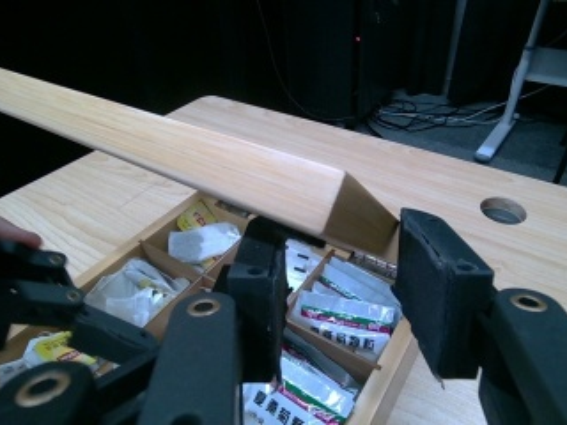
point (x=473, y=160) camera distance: 1.715 m
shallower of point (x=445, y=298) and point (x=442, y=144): Point (x=445, y=298)
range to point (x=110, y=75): 1.177 m
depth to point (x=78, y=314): 0.178 m
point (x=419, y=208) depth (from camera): 0.436 m
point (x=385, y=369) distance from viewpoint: 0.214 m
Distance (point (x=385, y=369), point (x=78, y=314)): 0.159 m
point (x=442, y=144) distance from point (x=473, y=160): 0.196 m
